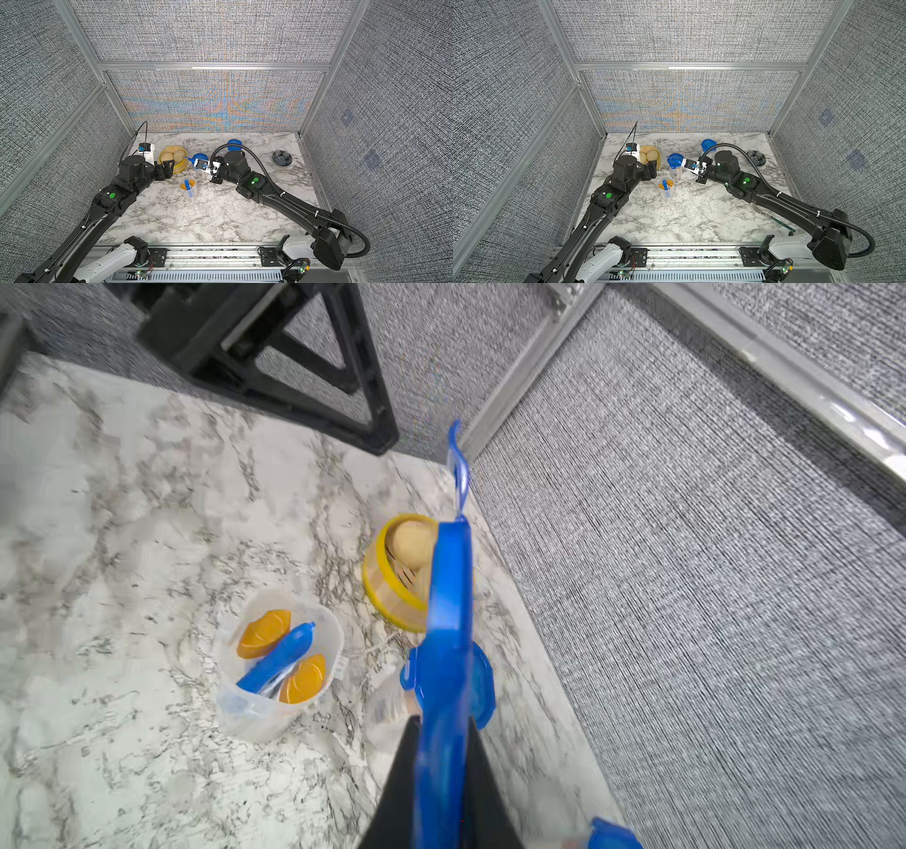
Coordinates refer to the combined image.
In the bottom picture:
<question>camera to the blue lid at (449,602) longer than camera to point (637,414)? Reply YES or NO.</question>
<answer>NO</answer>
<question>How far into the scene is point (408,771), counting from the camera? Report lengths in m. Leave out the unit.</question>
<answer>0.072</answer>
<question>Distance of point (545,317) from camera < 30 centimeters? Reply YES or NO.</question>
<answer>NO</answer>
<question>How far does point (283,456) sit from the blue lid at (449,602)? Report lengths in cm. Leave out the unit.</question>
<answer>53.0</answer>
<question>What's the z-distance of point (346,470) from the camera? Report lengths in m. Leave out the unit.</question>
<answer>0.584</answer>
